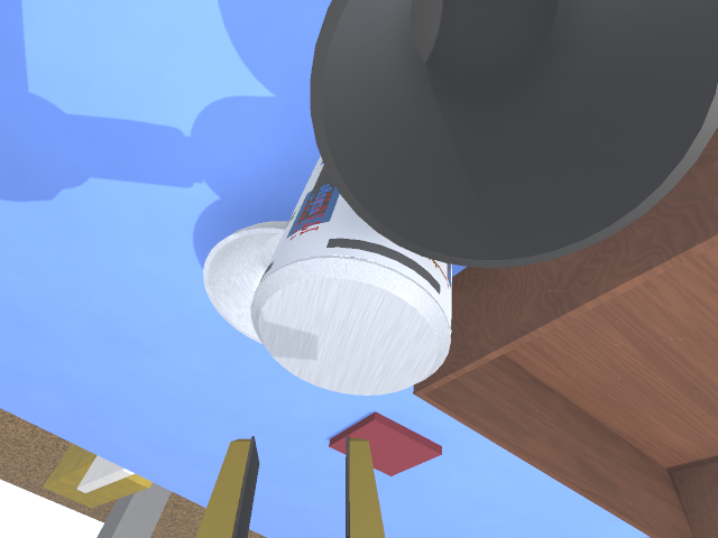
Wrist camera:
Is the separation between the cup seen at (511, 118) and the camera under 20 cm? yes
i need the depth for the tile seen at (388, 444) 41.7 cm
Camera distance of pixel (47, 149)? 26.2 cm
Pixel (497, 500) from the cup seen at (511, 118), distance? 44.5 cm
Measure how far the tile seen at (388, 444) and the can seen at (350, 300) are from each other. 33.0 cm
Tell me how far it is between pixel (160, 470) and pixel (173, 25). 56.4 cm
